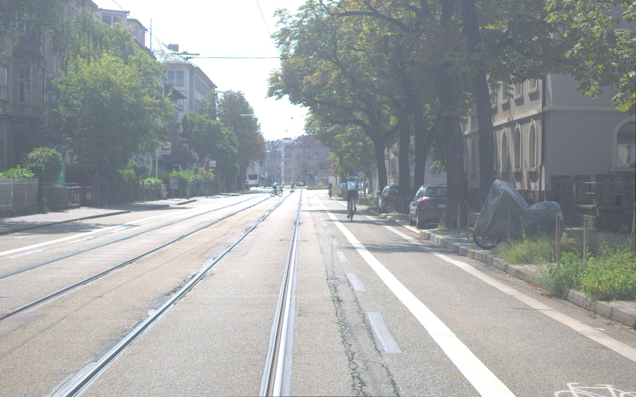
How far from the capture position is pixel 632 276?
1453 cm

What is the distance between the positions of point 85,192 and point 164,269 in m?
43.5

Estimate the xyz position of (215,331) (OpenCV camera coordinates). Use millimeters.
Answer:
(-1020, 1388, 11553)

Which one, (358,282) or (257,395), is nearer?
(257,395)

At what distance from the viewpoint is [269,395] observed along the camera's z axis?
26.5ft

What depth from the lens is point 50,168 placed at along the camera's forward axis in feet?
162

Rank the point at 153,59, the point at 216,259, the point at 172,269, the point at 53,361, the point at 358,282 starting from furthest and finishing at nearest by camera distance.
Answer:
the point at 153,59
the point at 216,259
the point at 172,269
the point at 358,282
the point at 53,361

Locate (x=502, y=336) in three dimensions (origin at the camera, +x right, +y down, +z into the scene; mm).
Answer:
(1930, 1457, 11725)

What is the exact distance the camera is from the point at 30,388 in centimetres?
823

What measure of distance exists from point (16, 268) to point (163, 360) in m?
10.4

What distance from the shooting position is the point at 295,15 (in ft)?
167

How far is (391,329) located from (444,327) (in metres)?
0.84

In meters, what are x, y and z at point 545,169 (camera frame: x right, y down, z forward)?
(8.61, -0.94, 42.61)

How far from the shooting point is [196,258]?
73.0 feet

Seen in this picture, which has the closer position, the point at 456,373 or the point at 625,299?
the point at 456,373

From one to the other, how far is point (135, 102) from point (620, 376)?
59.7 meters

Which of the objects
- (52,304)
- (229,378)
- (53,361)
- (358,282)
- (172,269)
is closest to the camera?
(229,378)

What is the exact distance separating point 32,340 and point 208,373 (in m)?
2.51

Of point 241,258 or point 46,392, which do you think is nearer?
point 46,392

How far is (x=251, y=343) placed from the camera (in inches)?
425

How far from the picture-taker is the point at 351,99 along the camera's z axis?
206 ft

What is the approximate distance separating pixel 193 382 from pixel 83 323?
384cm

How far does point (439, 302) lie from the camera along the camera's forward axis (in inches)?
587
